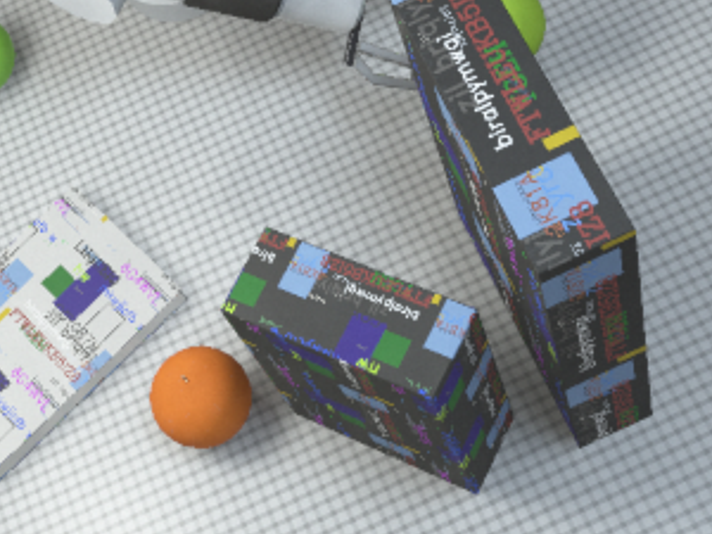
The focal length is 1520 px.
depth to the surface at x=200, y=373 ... 1111 mm
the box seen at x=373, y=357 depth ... 935 mm
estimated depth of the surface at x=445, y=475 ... 1098 mm
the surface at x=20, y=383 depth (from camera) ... 1194 mm
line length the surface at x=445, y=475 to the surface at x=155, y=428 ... 234 mm
